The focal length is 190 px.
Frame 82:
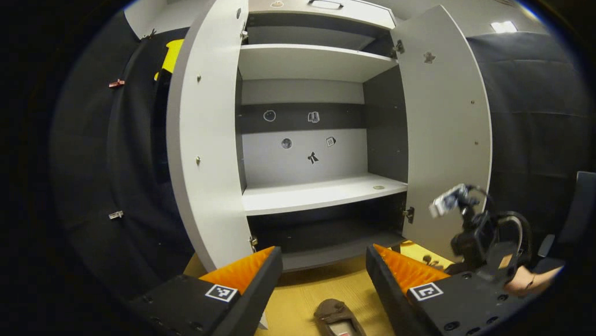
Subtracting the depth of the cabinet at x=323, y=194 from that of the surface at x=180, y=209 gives -35.7 cm.
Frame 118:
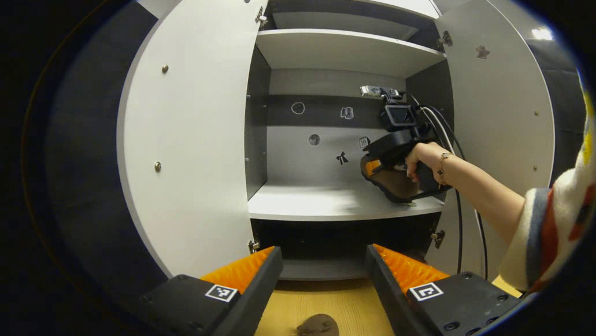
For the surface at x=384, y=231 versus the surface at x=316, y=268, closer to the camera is the surface at x=316, y=268.
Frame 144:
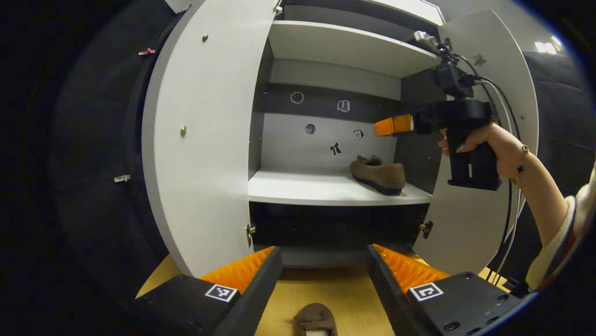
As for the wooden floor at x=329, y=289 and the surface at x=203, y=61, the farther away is the wooden floor at x=329, y=289.
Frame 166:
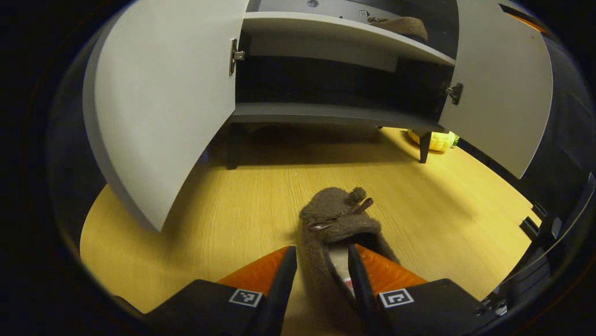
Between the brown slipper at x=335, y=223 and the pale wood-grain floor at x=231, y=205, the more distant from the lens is the pale wood-grain floor.
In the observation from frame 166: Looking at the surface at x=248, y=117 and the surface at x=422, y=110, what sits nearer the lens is the surface at x=248, y=117.
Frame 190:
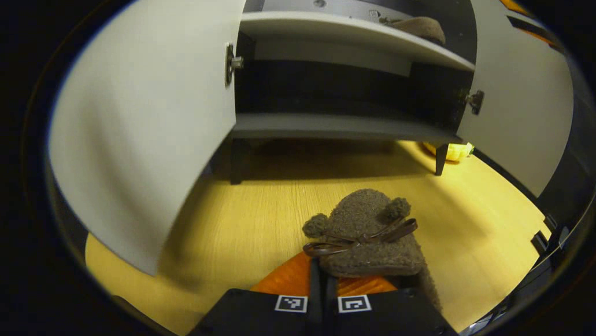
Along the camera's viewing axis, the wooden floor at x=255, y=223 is 25.3 cm out.
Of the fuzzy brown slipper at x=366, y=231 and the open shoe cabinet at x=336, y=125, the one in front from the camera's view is the fuzzy brown slipper.
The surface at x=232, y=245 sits 21.6 cm from the camera.
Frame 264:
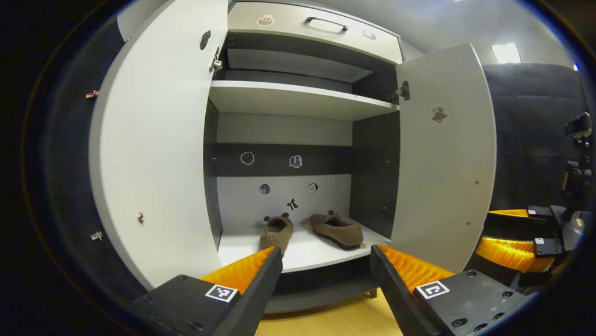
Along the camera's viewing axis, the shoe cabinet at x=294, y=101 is 45.7 cm out.
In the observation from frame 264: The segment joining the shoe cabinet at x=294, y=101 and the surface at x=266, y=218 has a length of 43.7 cm.
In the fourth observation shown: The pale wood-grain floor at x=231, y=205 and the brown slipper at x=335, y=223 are 17.0 cm apart.
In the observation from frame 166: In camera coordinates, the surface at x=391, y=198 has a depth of 28.8 cm.
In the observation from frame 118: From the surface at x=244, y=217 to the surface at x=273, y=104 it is 44.3 cm.
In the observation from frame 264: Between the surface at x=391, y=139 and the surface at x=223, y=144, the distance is 53.5 cm.
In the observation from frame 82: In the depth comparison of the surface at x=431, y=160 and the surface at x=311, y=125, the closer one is the surface at x=431, y=160.
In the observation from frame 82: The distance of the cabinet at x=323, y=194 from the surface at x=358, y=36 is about 67.4 cm.
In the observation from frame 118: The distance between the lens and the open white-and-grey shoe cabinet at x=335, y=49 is 40.0 cm.
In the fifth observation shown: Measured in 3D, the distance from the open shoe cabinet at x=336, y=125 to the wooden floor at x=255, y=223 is 20.5 cm.
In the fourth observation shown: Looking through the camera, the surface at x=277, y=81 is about 48.3 cm away.
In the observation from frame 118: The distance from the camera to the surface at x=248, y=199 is 44.8 cm.
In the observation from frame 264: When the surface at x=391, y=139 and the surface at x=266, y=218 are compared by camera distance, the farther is the surface at x=266, y=218.
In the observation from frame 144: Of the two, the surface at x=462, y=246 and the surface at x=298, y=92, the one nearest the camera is the surface at x=462, y=246.
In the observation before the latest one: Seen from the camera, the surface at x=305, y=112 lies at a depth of 32.1 cm.
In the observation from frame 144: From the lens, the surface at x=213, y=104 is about 18.5 cm away.
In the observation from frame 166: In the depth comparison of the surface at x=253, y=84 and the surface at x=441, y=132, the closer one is the surface at x=441, y=132.
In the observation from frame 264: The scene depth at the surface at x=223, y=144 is 58.4 cm.
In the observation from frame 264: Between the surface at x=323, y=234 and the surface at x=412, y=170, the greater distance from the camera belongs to the surface at x=323, y=234.
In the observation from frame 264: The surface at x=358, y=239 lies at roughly 43.9 cm from the camera.
